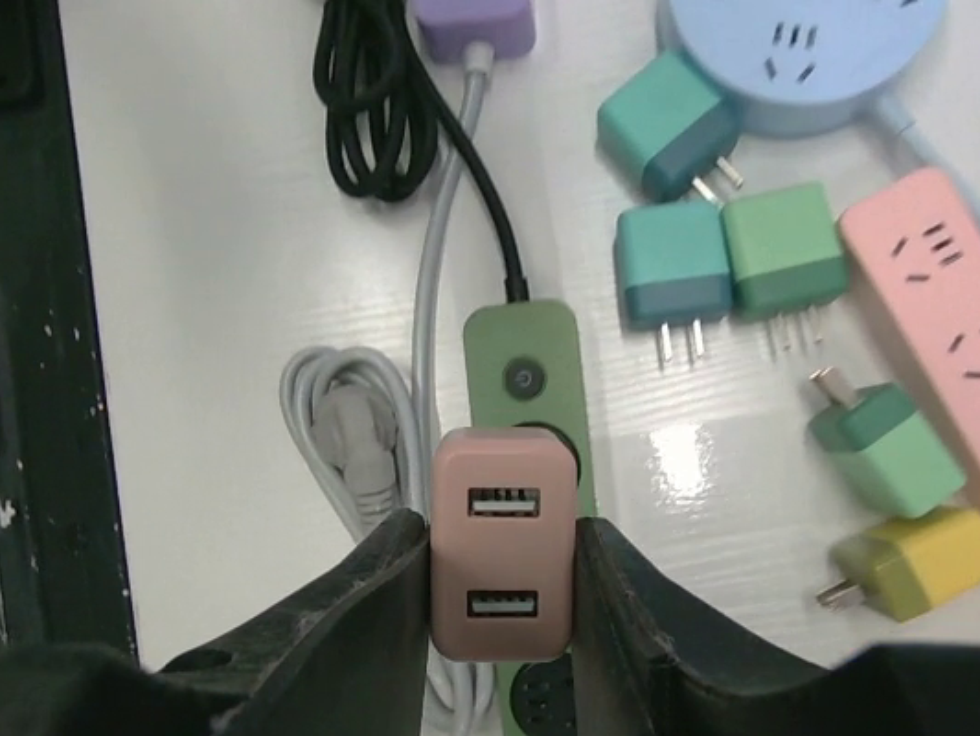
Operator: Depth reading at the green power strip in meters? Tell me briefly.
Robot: The green power strip sits about 0.283 metres away.
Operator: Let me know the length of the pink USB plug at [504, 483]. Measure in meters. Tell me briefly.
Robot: 0.040 metres.
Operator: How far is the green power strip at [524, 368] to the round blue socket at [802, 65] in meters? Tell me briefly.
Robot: ~0.159 metres
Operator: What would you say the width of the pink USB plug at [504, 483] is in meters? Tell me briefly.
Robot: It's about 0.024 metres across.
